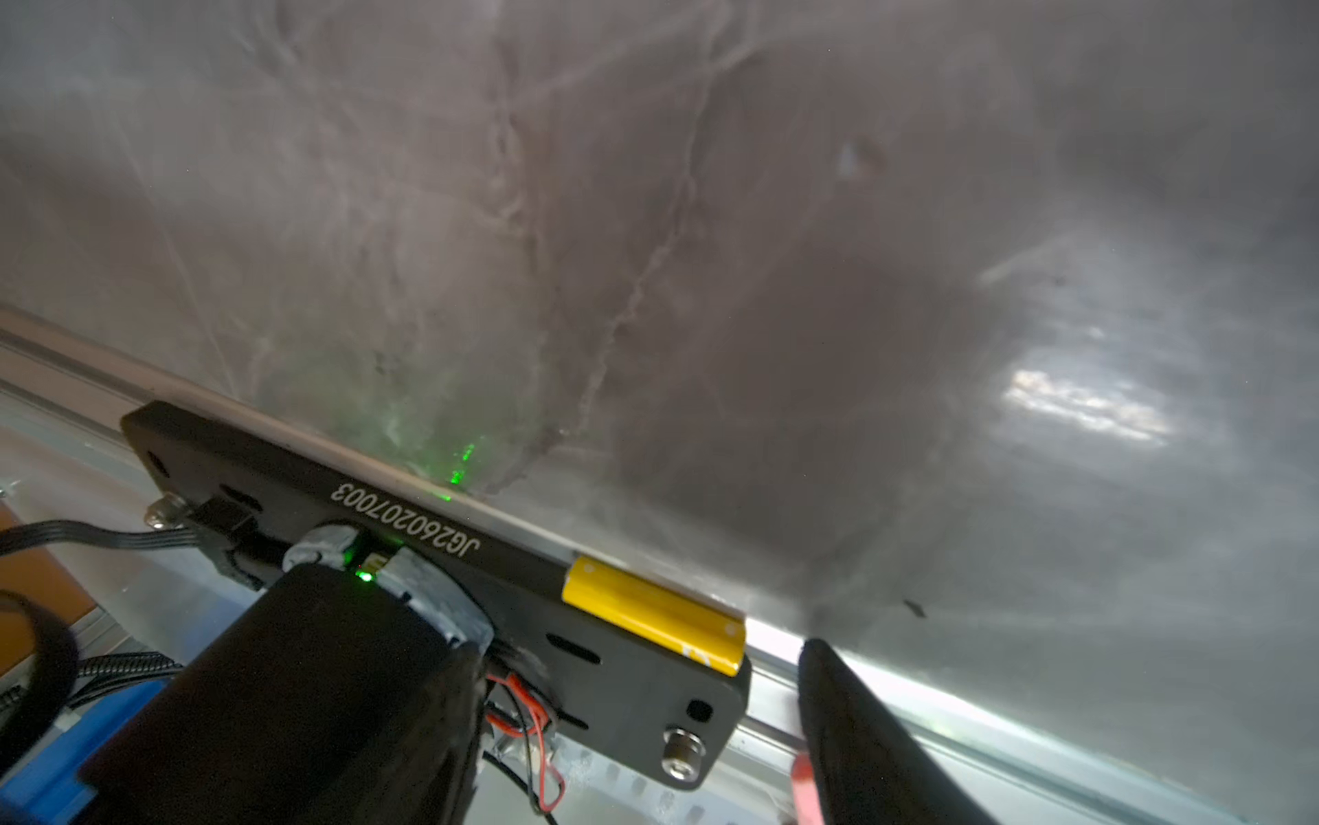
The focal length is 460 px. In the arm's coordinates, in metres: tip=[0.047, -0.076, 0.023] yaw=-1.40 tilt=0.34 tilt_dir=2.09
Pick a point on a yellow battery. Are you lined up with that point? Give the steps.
Yellow battery: pixel (657, 614)
Spot straight below the gripper: (663, 590)
Offset right in the image ~ 0.000 m
Offset up in the image ~ -0.002 m
Image right, in the arm's axes = (cos(yaw), sin(yaw)) = (cos(-1.40), sin(-1.40)) = (0.170, -0.985)
Image up, in the arm's axes = (-sin(yaw), cos(yaw)) = (0.985, 0.170)
Move = offset right * image right + offset up * image up = 0.000 * (0.170, -0.985) + (-0.002) * (0.985, 0.170) = (-0.002, 0.000) m
Goal = tip + move = (0.047, -0.076) + (-0.002, 0.000) = (0.045, -0.076) m
Length of the move = sqrt((-0.002)**2 + 0.000**2) = 0.002 m
Lined up (within 0.02 m)? 0.002 < 0.02, so yes
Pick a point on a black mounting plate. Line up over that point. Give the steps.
Black mounting plate: pixel (629, 694)
Spot straight below the gripper: (663, 590)
Offset right in the image ~ -0.008 m
Offset up in the image ~ -0.040 m
Image right, in the arm's axes = (cos(yaw), sin(yaw)) = (cos(-1.40), sin(-1.40)) = (0.170, -0.985)
Image up, in the arm's axes = (-sin(yaw), cos(yaw)) = (0.985, 0.170)
Move = offset right * image right + offset up * image up = -0.008 * (0.170, -0.985) + (-0.040) * (0.985, 0.170) = (-0.041, 0.001) m
Goal = tip + move = (0.047, -0.076) + (-0.041, 0.001) = (0.006, -0.075) m
Length of the move = sqrt((-0.041)**2 + 0.001**2) = 0.041 m
Lined up to begin with (within 0.02 m)? 0.041 >= 0.02, so no
